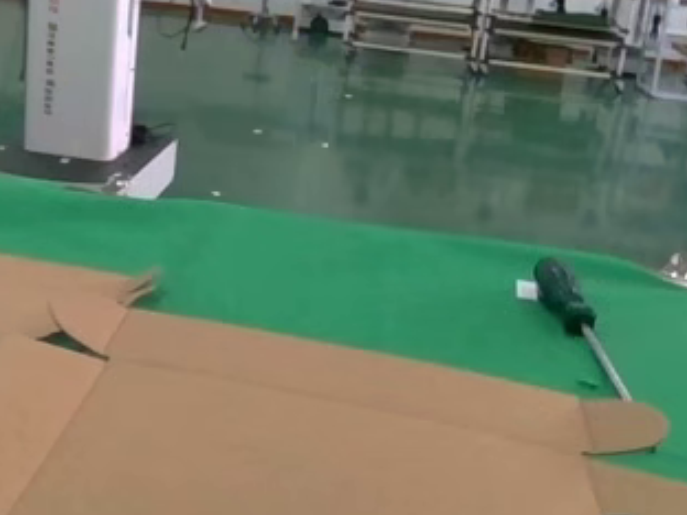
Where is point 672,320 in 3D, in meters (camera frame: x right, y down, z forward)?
(0.257, 0.048, 0.726)

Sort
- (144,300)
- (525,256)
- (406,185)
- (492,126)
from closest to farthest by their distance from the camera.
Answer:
(144,300)
(525,256)
(406,185)
(492,126)

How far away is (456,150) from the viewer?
4.290m

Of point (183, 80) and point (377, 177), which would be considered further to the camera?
point (183, 80)

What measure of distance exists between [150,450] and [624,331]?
0.418 m

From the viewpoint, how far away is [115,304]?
0.558 meters

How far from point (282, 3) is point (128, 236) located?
19.846ft

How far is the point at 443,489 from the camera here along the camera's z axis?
1.403 feet

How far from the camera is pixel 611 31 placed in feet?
19.618

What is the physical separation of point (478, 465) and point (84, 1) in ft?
7.206

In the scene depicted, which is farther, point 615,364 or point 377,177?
point 377,177

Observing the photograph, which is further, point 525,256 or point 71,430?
point 525,256

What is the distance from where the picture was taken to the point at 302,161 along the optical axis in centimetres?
379.7

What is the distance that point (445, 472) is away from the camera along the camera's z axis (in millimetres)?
443

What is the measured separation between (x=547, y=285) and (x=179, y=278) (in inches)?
11.49

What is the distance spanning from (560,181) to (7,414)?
3.798 metres

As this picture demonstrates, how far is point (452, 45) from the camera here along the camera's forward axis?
6244mm

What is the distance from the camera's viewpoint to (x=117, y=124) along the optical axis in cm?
252.5

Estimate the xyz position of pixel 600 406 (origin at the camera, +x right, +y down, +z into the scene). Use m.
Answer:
(0.148, 0.085, 0.537)

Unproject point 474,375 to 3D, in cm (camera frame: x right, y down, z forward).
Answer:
(8.0, 7.2, 56.2)

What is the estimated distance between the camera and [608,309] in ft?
2.382

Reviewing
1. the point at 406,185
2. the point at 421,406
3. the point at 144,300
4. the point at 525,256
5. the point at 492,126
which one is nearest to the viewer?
the point at 421,406

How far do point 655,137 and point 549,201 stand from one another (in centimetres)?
155.4
